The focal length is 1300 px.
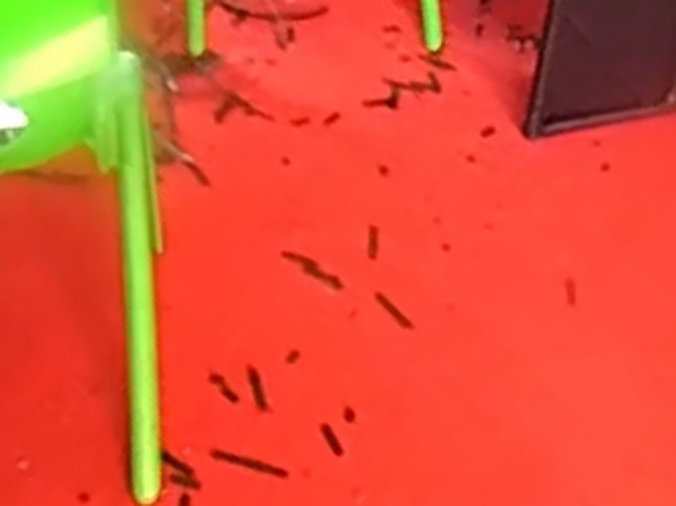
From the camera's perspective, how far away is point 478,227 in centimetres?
151.0

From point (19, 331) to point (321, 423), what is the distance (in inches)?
12.64

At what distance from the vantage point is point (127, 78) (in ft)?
3.597

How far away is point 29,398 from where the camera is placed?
1249 mm

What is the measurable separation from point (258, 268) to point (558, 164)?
17.69 inches

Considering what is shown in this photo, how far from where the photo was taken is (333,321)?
1355mm

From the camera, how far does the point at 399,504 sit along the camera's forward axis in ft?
3.876

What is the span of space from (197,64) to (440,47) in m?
0.341

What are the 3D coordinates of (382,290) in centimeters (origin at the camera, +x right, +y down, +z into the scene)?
(4.9, 4.0, 140.3)

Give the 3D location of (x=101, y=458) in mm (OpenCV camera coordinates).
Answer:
(-209, 181, 1190)

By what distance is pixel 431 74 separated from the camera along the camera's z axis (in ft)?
5.793

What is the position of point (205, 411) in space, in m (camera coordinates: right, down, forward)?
(-0.123, 0.146, 1.241)

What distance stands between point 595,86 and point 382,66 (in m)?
0.302

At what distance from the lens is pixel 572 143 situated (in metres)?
1.665

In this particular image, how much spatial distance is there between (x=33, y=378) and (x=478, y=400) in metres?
0.429

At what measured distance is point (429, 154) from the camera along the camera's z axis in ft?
5.303

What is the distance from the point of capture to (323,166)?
1.583 m

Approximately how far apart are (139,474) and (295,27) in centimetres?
86.2
